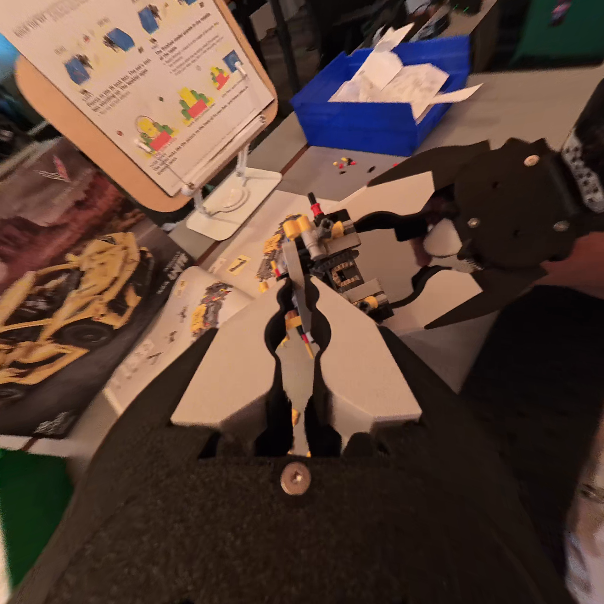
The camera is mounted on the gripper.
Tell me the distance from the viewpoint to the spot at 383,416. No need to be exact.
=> 6 centimeters.
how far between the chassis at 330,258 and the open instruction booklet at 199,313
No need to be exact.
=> 34 centimeters.
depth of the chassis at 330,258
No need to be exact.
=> 15 centimeters.
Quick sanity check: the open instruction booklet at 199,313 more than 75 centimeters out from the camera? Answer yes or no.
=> No.
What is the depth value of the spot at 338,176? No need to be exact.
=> 54 centimeters.
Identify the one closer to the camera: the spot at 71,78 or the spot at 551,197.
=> The spot at 551,197.
